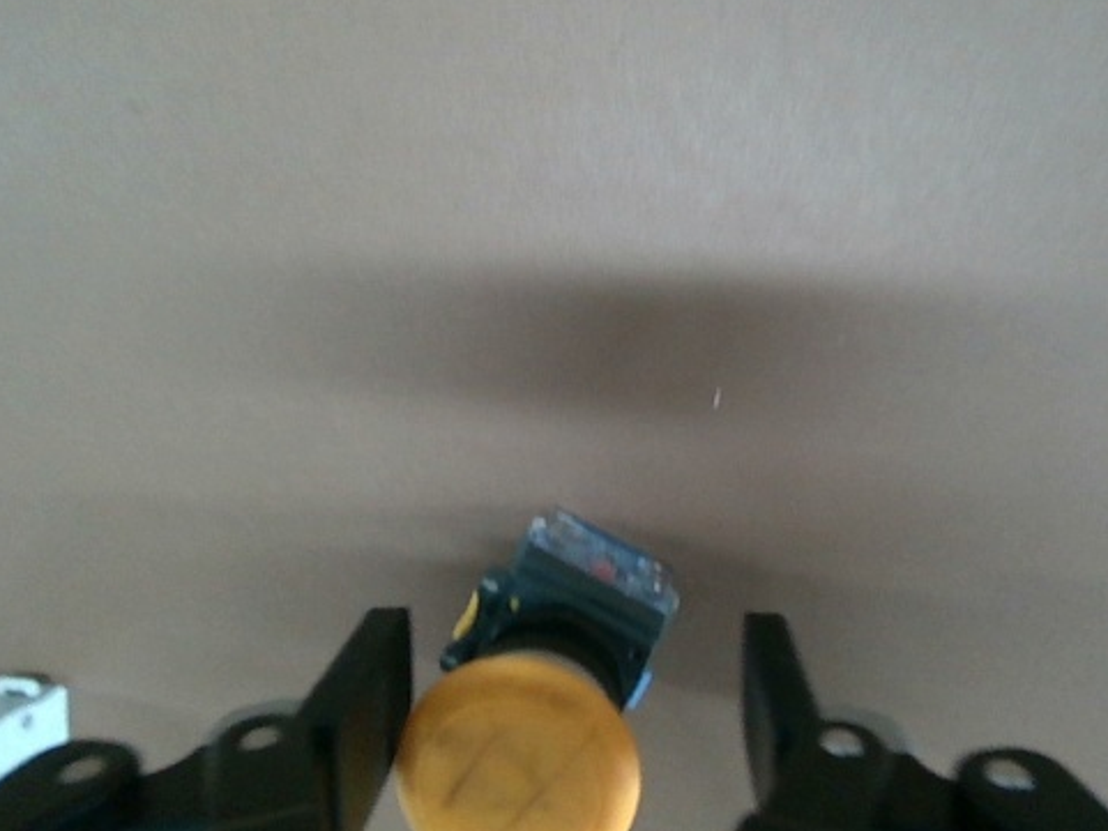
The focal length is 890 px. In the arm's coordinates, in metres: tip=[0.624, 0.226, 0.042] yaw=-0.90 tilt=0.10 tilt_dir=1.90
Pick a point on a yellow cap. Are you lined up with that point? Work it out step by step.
Yellow cap: pixel (514, 763)
Going straight down, the gripper lands at: (582, 659)
Offset right in the image ≈ -0.005 m
Offset up in the image ≈ -0.002 m
Image right, in the arm's axes = (cos(yaw), sin(yaw)) = (cos(-0.90), sin(-0.90)) = (0.622, -0.783)
Image up, in the arm's axes = (-sin(yaw), cos(yaw)) = (0.783, 0.622)
Move = offset right * image right + offset up * image up = -0.005 * (0.622, -0.783) + (-0.002) * (0.783, 0.622) = (-0.005, 0.003) m
Goal = tip + move = (0.624, 0.226) + (-0.005, 0.003) = (0.619, 0.229) m
Length of the move = sqrt((-0.005)^2 + 0.003^2) = 0.006 m
Lined up (within 0.02 m)? 0.006 < 0.02, so yes
